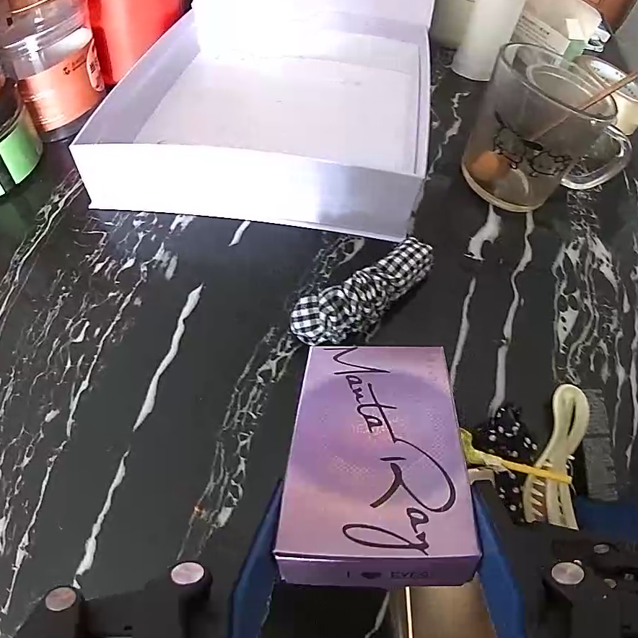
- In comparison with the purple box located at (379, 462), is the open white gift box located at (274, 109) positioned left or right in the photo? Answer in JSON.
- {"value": "left"}
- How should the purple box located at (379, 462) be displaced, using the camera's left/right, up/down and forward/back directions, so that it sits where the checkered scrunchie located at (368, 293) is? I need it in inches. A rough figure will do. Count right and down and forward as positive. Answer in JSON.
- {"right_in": 0, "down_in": -3, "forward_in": 4}
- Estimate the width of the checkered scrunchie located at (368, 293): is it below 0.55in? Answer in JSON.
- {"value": false}
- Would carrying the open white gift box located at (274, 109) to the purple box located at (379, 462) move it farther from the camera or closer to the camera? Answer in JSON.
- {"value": "closer"}
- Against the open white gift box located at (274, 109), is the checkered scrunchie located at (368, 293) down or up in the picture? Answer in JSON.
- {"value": "down"}
